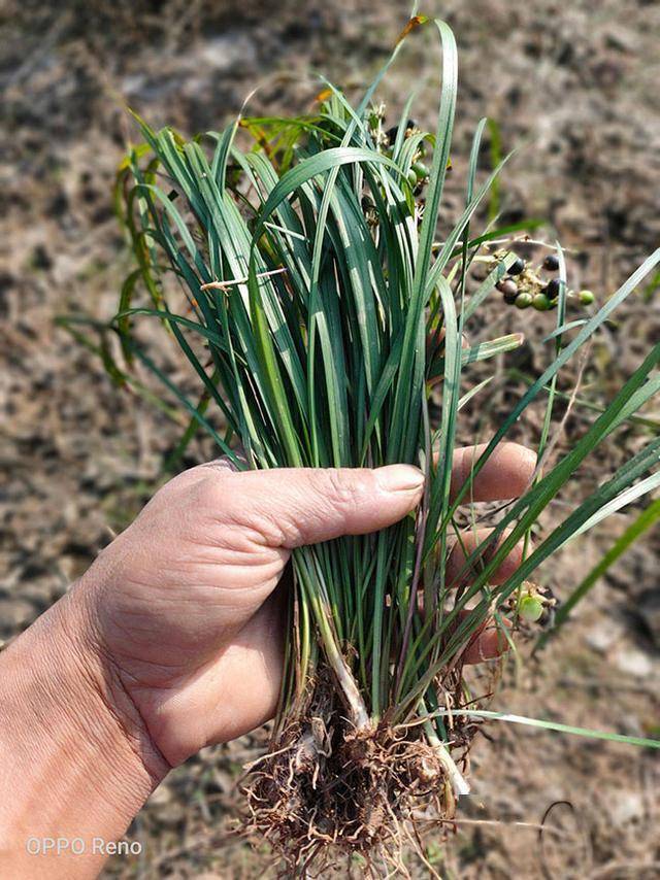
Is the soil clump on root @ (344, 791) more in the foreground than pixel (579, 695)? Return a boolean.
True
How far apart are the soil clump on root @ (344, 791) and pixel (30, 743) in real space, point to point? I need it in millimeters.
116
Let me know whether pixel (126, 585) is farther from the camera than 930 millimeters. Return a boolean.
False
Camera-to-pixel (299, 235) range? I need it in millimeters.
406
